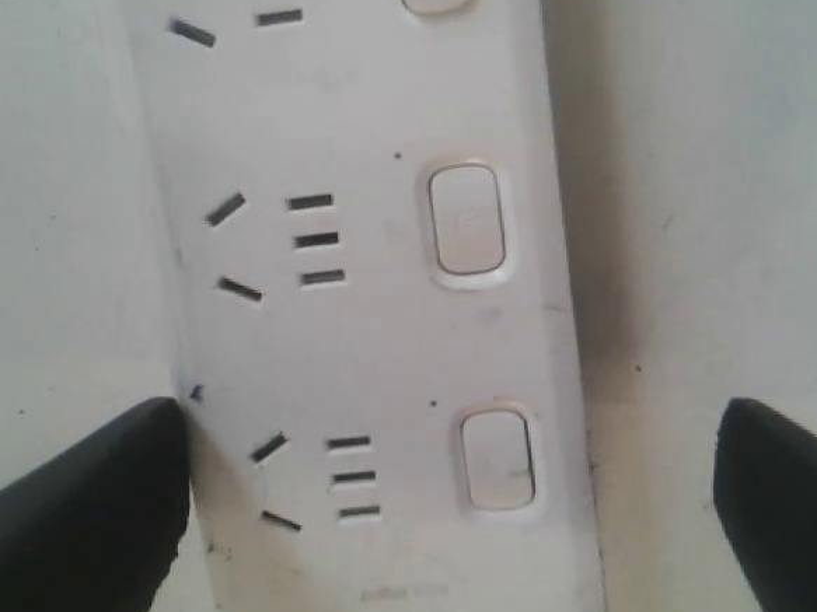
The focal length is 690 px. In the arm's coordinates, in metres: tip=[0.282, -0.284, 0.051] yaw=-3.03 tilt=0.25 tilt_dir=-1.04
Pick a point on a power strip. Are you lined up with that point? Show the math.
Power strip: at (346, 112)
Where the gripper would land: (455, 448)
Gap right in the image ~ -0.016 m
Gap up in the image ~ 0.056 m
Image right, in the arm's axes = (cos(yaw), sin(yaw)) = (cos(-3.03), sin(-3.03)) = (-0.994, -0.111)
Image up, in the arm's axes = (-sin(yaw), cos(yaw)) = (0.111, -0.994)
Move = gap right * image right + gap up * image up = -0.016 * (-0.994, -0.111) + 0.056 * (0.111, -0.994) = (0.022, -0.054) m
New position = tip + move = (0.282, -0.284) + (0.022, -0.054) = (0.304, -0.338) m
Distance to move = sqrt(0.022**2 + (-0.054)**2) = 0.058 m
Lined up (within 0.02 m)? 0.058 >= 0.02, so no
